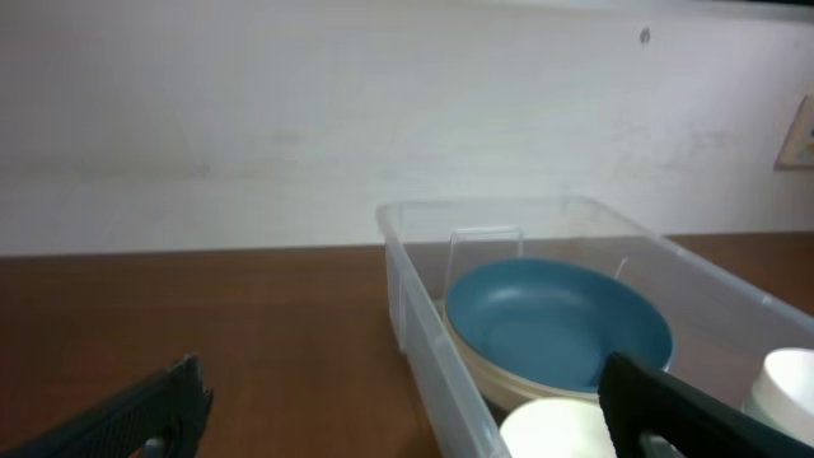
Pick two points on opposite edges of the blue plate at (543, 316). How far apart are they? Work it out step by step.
Actual size ~ 19.9 cm
Edge pixels: (450, 288), (668, 361)
Size in the image = sqrt((668 - 450)**2 + (361 - 288)**2) = 230 px
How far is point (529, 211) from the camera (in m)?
0.498
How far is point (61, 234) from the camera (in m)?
0.581
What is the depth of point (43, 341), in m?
0.423
